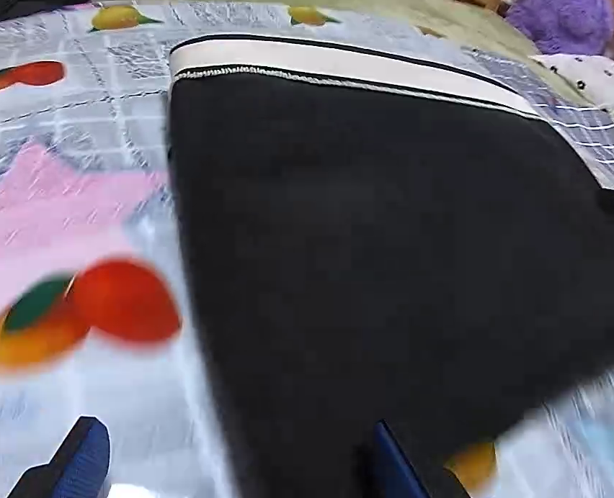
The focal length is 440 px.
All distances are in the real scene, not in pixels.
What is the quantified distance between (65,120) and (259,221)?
0.17 meters

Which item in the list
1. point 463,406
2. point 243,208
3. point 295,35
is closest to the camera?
point 463,406

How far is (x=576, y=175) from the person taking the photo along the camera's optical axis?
30.9 cm

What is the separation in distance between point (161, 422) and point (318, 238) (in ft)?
0.33

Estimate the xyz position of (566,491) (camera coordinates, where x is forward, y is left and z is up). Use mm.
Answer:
(167, -134, -111)

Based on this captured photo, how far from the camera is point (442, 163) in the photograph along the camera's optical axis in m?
0.25

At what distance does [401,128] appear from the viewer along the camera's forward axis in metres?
0.27

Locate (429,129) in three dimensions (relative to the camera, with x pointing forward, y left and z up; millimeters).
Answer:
(273, -80, 78)

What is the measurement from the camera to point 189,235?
0.625 feet

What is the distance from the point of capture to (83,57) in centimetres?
32.2

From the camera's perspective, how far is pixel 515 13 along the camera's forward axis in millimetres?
1275

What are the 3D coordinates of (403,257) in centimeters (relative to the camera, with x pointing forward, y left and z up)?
(19.6, -4.3, -0.3)

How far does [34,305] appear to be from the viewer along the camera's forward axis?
0.16m

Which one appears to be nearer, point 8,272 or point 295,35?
point 8,272

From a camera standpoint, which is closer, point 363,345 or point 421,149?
point 363,345

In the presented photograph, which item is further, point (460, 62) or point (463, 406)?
point (460, 62)

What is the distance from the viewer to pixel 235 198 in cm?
20.1

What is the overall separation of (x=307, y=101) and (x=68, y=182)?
0.14 metres

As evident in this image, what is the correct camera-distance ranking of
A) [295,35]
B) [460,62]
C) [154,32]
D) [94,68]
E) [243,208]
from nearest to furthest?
[243,208]
[94,68]
[154,32]
[295,35]
[460,62]

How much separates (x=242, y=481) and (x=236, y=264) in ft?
0.28

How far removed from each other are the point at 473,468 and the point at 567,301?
0.341 feet

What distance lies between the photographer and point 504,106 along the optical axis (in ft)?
1.08
